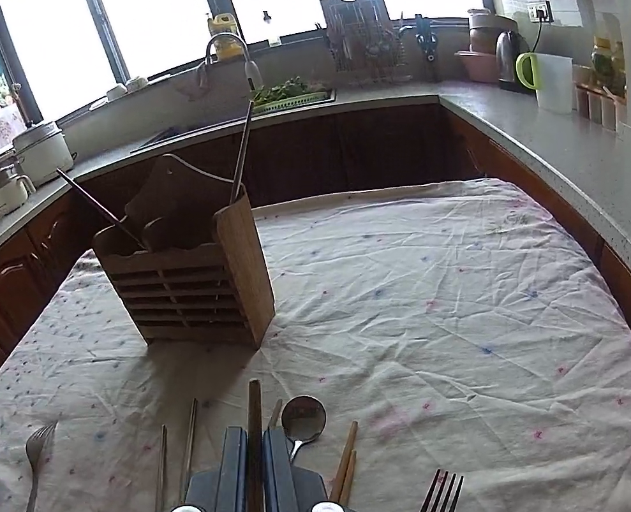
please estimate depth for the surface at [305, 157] About 1.34 meters from the camera.
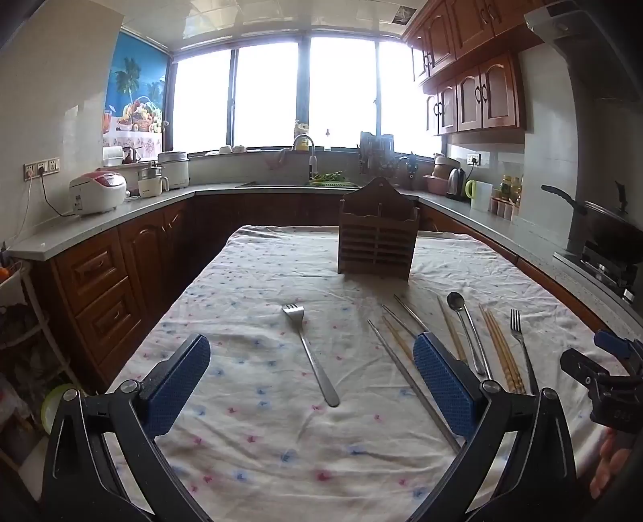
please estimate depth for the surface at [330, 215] About 1.48 meters from the camera.
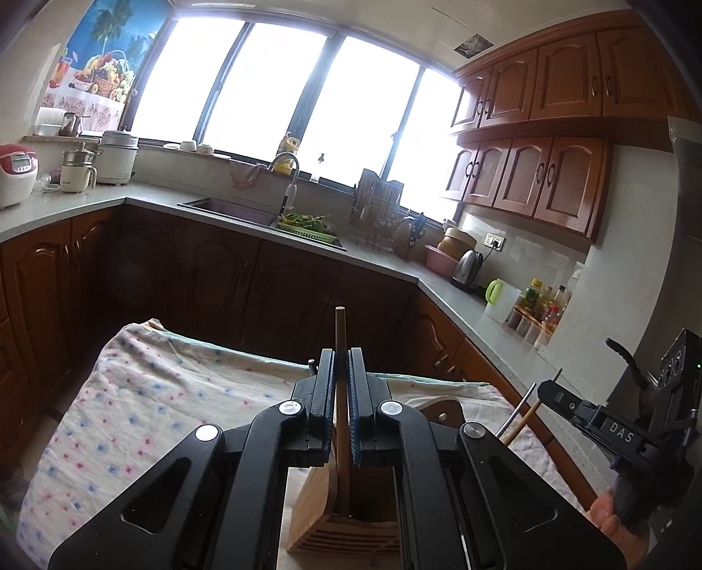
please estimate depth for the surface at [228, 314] About 1.19 meters from the camera.
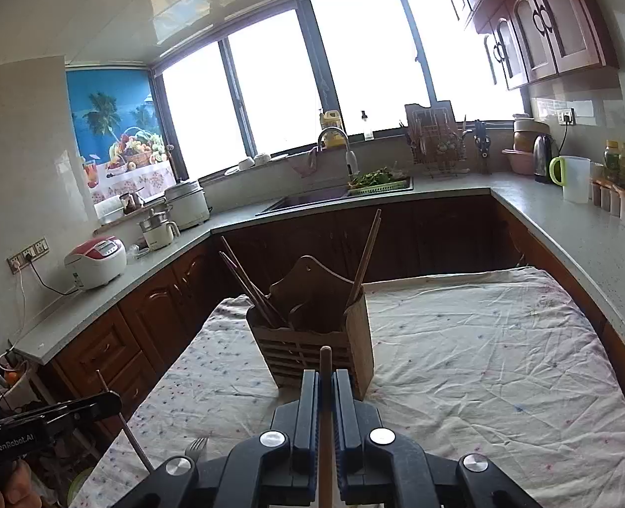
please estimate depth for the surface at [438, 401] About 0.33 meters from the camera.
